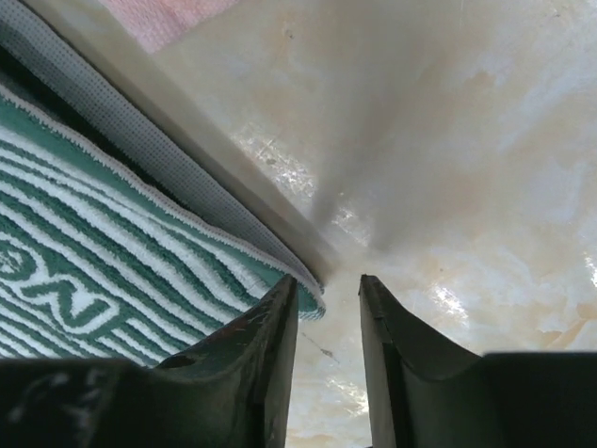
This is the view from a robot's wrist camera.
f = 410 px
**Question:** Tell me the gap between the fingertips and the bright pink soft cloth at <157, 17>. Tell me briefly.
**Answer:** My estimate: 3.8 inches.

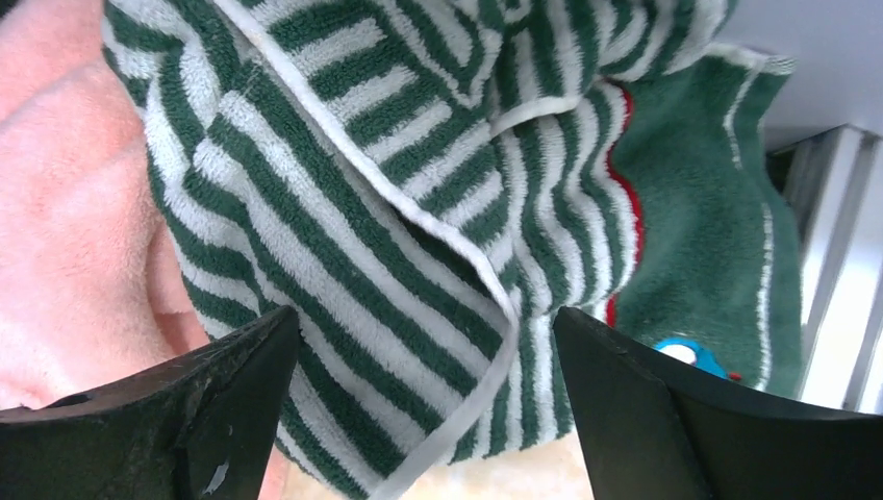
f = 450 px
**Question:** Tell me the gap between the fingertips and the bright pink soft cloth at <96, 309>. Tell me briefly.
**Answer:** My estimate: 4.7 inches.

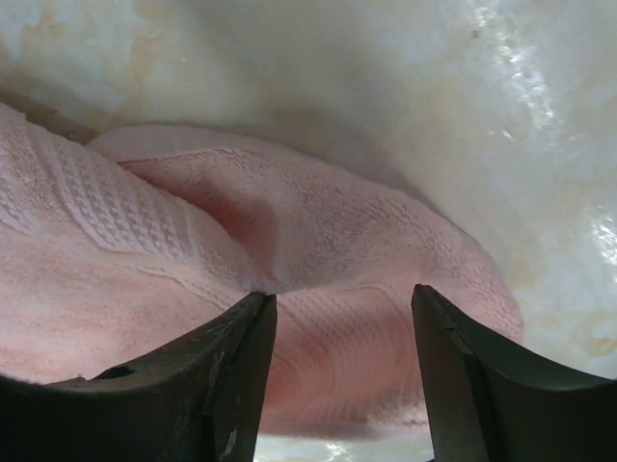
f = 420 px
**Question:** Tell me the gap between the fingertips and the bright pink soft cloth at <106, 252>. Tell me briefly.
**Answer:** My estimate: 3.3 inches.

